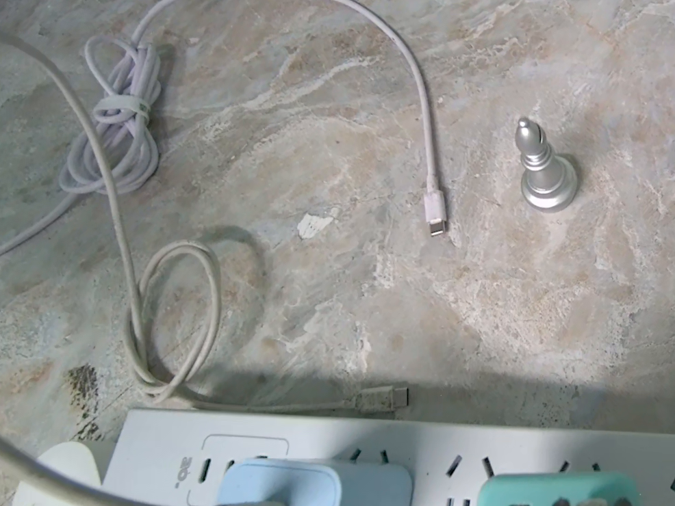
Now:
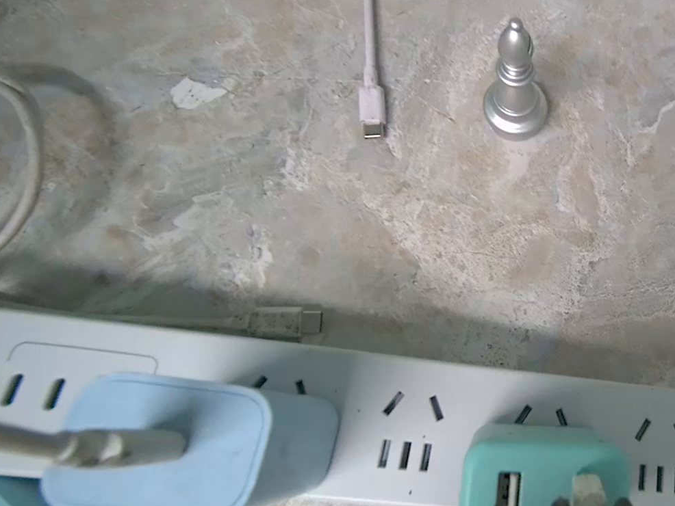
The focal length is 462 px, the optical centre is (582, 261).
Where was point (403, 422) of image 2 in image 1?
[463, 482]
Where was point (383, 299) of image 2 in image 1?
[452, 371]
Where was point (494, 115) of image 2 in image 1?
[530, 195]
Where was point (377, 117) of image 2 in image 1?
[438, 217]
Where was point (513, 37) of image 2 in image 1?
[524, 133]
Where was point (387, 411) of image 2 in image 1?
[450, 473]
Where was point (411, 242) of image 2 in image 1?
[473, 318]
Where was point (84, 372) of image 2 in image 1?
[244, 455]
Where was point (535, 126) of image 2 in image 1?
[567, 196]
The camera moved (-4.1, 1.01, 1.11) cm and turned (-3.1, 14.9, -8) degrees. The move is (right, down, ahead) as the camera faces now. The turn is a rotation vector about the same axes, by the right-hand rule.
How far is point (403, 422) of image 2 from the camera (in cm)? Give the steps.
Match in image 1: (463, 482)
Lens distortion: small, but non-square pixels can throw off triangulation
Depth ≈ 14.8 cm
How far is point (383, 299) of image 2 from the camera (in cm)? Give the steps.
Match in image 1: (452, 371)
Lens distortion: small, but non-square pixels can throw off triangulation
Depth ≈ 18.8 cm
